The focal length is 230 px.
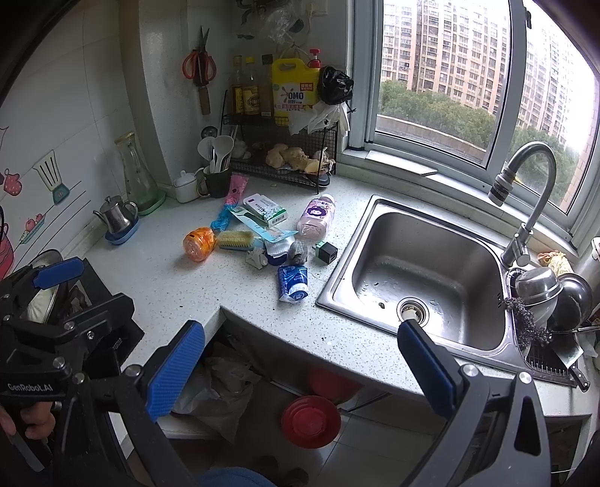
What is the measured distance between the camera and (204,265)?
0.457 metres

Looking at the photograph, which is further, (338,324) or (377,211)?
(377,211)

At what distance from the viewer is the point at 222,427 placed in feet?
2.135

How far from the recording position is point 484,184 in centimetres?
54.8

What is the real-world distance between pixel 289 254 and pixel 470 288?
1.853ft

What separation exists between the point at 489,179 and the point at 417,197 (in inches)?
11.59

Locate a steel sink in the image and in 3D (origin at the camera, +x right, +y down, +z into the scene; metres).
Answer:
(424, 270), at (0.385, 0.049, 0.657)

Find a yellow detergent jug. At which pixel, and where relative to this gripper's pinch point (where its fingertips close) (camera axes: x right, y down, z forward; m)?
(293, 90), offset (-0.030, -0.478, 0.365)

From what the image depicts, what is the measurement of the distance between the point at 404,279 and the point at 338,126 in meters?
0.502

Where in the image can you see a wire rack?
(284, 174)

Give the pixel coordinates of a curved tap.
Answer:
[544,200]

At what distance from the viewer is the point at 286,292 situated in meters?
0.385

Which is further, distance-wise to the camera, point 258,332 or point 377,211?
point 377,211

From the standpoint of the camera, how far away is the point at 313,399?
0.718 m

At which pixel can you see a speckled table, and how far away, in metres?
(158, 285), 0.418 metres

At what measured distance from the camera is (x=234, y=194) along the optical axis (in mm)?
592

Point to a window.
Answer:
[443, 75]

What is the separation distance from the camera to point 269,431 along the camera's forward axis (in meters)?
0.742

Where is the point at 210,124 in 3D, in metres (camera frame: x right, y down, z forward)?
(-0.308, -0.430, 0.617)

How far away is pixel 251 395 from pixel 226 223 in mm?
700

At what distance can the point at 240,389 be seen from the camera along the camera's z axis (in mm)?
760

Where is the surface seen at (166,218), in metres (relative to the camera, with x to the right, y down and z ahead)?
(-0.403, -0.106, 0.575)
